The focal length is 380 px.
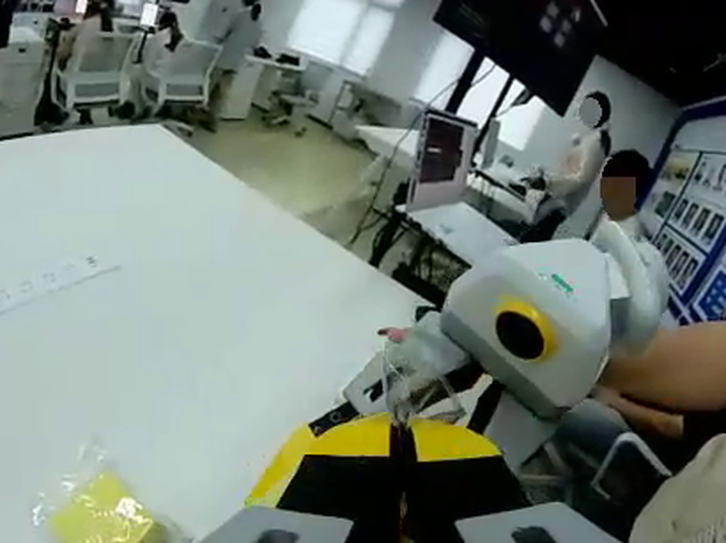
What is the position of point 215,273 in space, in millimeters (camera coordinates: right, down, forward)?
(-247, 6, 592)

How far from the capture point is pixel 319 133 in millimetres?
4794

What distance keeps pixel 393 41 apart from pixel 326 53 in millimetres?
971

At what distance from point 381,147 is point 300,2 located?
162.08 inches

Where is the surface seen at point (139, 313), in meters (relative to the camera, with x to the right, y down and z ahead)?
(-0.313, 0.064, 0.454)

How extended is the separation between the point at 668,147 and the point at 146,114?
5.37 meters

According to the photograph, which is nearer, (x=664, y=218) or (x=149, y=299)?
(x=149, y=299)

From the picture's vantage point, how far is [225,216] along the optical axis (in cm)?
75.0

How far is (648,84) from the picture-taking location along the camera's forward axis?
3.03 metres

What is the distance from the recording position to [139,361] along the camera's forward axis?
0.40 metres

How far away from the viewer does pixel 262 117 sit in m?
4.36

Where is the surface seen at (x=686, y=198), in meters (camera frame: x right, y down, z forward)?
(2.654, -0.552, 2.201)

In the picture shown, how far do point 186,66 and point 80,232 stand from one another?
265.9 cm

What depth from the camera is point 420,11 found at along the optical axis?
3987 mm

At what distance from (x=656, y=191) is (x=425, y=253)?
279.2cm

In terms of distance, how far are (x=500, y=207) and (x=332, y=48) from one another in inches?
160.98

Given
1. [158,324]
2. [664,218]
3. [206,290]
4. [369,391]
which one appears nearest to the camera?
[369,391]

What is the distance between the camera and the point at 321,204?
2.95m

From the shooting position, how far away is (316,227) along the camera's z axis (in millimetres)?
2616

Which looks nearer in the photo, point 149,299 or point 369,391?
point 369,391

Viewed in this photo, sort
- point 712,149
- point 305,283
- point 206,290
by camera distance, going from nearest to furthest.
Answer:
point 206,290
point 305,283
point 712,149

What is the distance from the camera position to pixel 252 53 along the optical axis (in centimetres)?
376.2

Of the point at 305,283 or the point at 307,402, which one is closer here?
the point at 307,402
